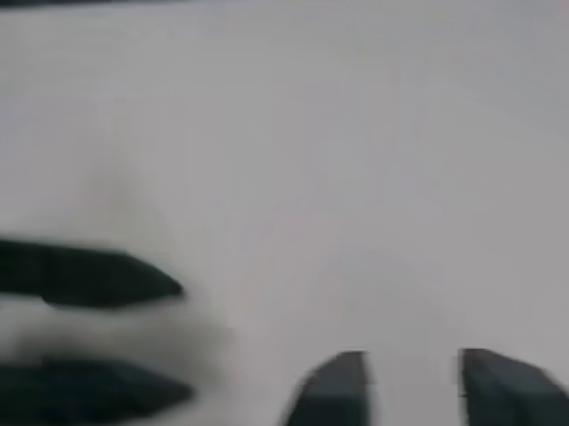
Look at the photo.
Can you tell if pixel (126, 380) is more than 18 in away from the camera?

nope

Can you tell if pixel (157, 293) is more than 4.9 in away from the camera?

yep

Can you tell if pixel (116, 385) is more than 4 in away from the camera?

yep

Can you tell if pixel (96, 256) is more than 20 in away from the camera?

nope

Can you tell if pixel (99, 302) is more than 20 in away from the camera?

nope

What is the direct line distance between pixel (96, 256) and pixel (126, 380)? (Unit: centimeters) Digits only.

6.2

